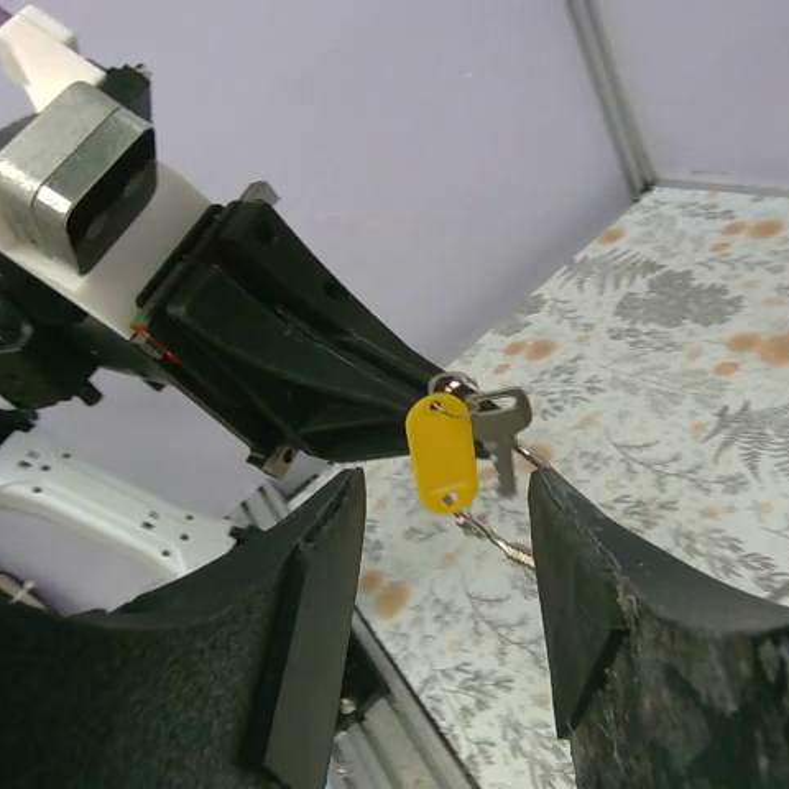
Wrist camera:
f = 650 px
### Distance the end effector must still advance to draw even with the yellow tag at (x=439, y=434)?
The yellow tag at (x=439, y=434): 4.1 centimetres.

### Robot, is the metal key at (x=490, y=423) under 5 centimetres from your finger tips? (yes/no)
no

